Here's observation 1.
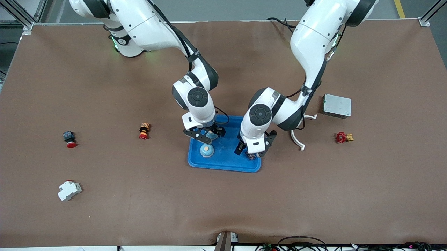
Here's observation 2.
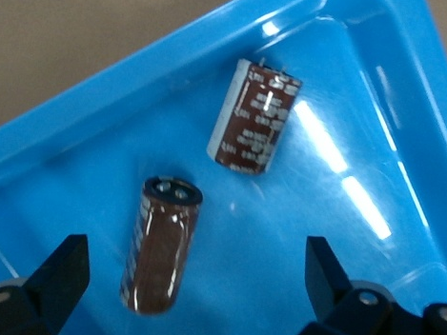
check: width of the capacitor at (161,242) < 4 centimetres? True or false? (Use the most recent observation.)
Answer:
true
